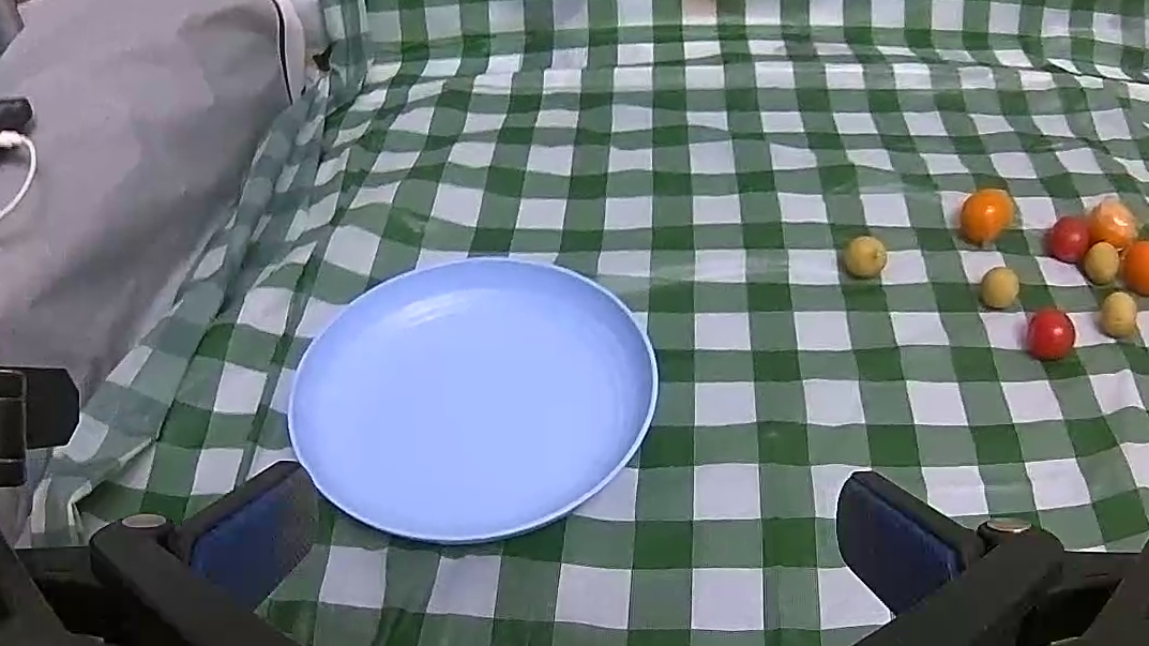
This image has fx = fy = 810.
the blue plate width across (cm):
20
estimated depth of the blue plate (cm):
43
